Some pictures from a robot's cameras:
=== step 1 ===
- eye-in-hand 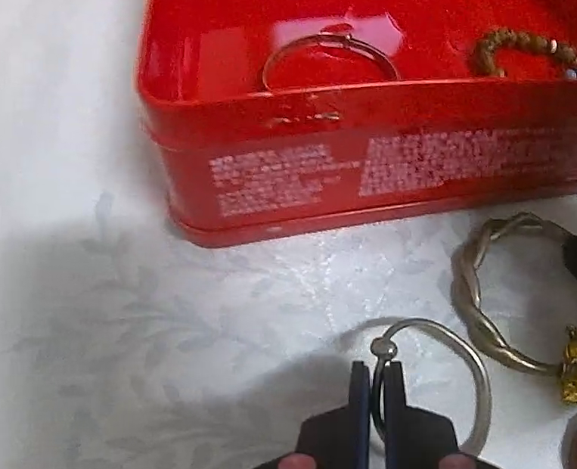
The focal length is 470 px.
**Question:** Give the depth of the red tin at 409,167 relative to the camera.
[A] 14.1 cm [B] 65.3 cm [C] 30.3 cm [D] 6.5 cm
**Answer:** [A]

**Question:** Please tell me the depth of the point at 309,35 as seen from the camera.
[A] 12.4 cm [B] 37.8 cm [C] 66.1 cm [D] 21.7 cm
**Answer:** [D]

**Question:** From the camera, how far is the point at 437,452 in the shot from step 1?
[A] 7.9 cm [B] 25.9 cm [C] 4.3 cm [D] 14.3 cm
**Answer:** [A]

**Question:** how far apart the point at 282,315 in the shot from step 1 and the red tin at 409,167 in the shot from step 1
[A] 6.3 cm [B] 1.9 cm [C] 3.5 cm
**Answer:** [A]

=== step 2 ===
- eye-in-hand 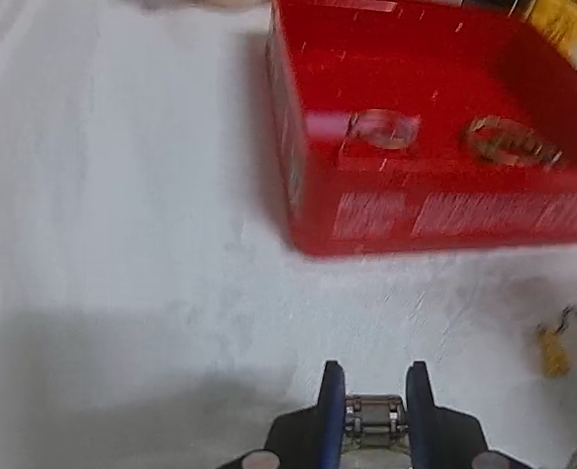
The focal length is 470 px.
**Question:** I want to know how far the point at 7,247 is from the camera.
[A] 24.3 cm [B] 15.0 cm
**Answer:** [A]

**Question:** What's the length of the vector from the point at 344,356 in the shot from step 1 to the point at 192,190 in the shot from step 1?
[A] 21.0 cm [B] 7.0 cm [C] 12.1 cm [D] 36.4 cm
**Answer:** [B]

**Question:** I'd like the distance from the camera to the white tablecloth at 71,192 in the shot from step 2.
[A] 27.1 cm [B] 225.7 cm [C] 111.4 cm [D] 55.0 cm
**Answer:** [A]

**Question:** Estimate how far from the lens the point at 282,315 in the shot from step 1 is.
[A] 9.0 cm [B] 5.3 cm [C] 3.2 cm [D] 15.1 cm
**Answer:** [D]

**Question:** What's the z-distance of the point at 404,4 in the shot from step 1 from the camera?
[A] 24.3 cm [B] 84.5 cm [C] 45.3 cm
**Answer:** [A]

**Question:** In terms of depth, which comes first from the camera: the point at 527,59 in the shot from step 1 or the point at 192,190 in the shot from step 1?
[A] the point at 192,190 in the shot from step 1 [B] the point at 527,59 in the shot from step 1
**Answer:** [A]

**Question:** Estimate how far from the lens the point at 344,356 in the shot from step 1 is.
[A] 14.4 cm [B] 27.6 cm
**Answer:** [A]

